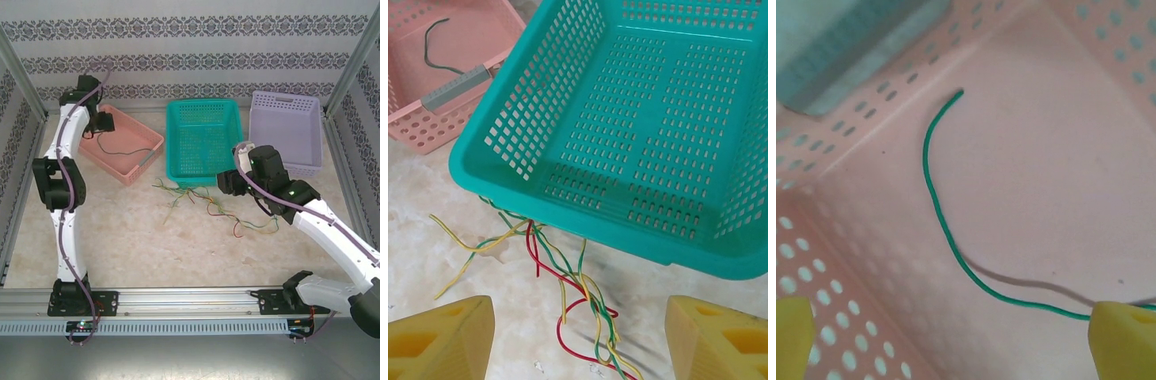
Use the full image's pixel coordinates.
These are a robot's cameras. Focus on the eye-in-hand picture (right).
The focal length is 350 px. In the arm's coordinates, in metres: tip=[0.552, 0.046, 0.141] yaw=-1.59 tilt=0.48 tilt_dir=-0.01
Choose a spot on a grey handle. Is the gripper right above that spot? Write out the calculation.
Grey handle: at (856, 43)
Where the gripper would land: (952, 253)
Error right in the picture ≈ -0.036 m
Error up in the picture ≈ 0.088 m
Picture right, in the arm's axes = (cos(yaw), sin(yaw)) = (cos(-1.59), sin(-1.59)) = (-0.019, -1.000)
Picture up, in the arm's axes = (-sin(yaw), cos(yaw)) = (1.000, -0.019)
Move = error right · picture right + error up · picture up = -0.036 · (-0.019, -1.000) + 0.088 · (1.000, -0.019) = (0.089, 0.034) m
New position = tip + move = (0.552, 0.046) + (0.089, 0.034) = (0.641, 0.080) m
Length of the move = √(0.089² + 0.034²) = 0.095 m
Lined up (within 0.02 m)? 0.095 ≥ 0.02, so no
